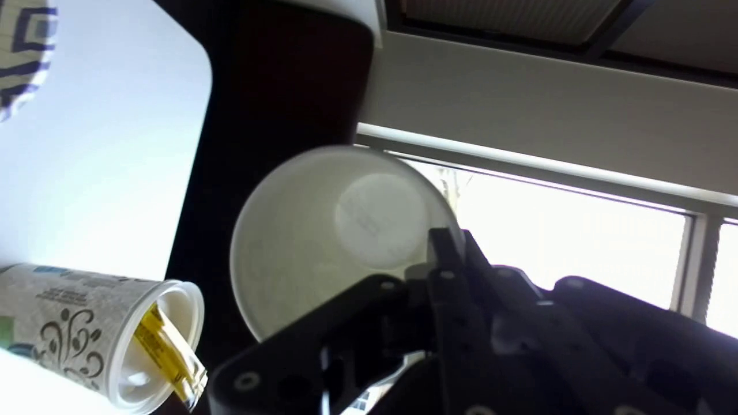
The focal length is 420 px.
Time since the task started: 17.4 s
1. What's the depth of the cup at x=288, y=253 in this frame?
19.3 centimeters
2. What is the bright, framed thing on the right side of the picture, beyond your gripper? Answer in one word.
Window
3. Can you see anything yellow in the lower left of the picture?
Yes, there is something yellow there.
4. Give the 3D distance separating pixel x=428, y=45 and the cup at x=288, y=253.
96.7 centimeters
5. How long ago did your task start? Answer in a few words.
17.4 seconds ago
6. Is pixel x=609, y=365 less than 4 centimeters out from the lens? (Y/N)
N
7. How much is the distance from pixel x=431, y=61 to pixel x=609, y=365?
104.5 centimeters
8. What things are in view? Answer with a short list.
Two cups, a yellow packet, a white tabletop, a window, a black gripper
